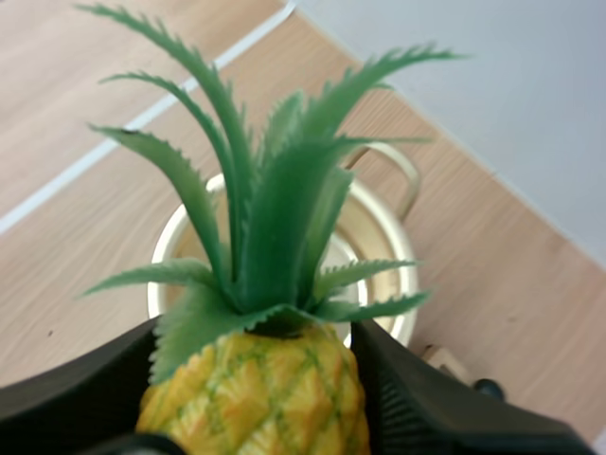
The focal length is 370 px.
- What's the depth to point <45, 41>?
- I'd say 373 mm.
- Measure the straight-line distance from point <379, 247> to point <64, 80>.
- About 350 mm, straight-line.
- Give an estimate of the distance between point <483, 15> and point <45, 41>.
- ~410 mm
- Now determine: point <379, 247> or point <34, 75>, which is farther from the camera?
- Point <34, 75>, I'd say.
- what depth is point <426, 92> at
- Looks like 324 mm.
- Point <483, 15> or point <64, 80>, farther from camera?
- point <64, 80>
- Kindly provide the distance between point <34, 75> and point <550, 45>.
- Best guess: 442 mm.
